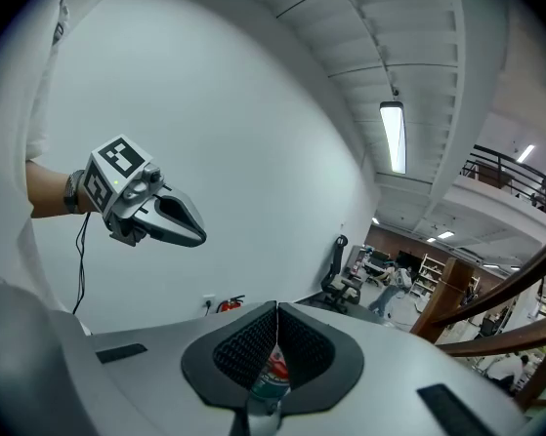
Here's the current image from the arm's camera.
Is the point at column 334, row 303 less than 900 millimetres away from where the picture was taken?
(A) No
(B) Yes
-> (A) No
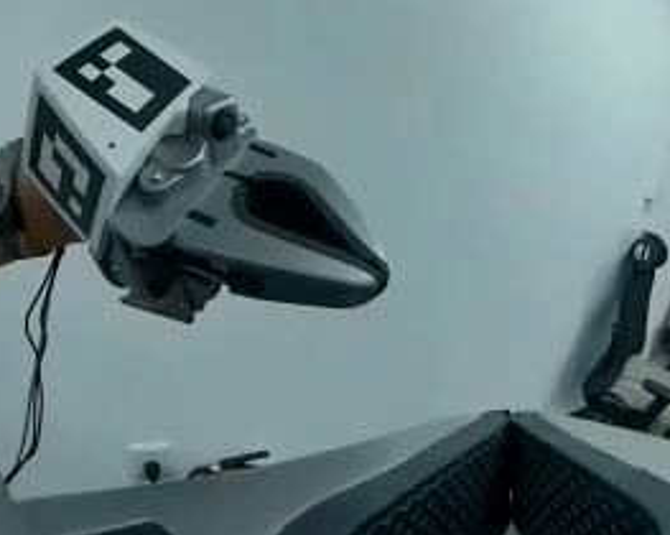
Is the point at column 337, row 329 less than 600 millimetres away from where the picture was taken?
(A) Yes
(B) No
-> (B) No
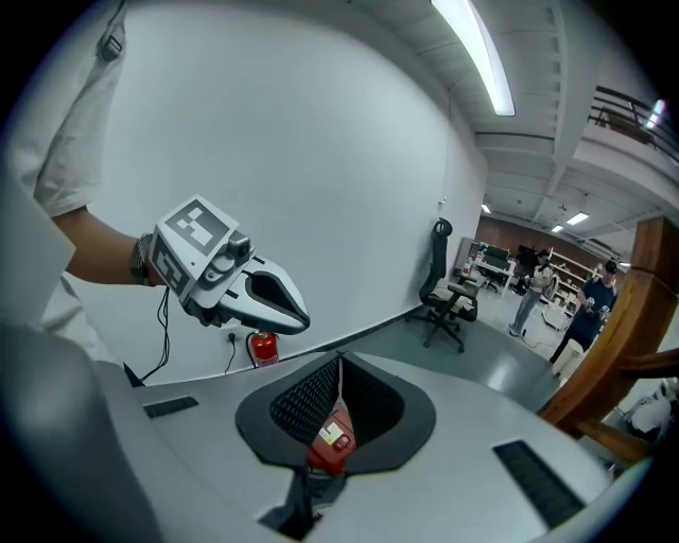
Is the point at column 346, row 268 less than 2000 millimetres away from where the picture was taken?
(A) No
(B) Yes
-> (B) Yes
